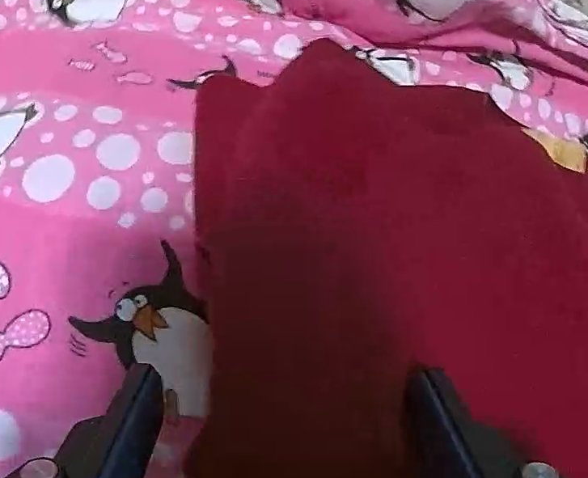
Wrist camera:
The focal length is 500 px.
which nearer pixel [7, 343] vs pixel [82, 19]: Pixel [7, 343].
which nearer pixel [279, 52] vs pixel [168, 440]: Pixel [168, 440].
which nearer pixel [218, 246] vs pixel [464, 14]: Pixel [218, 246].
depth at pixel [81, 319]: 14 centimeters.
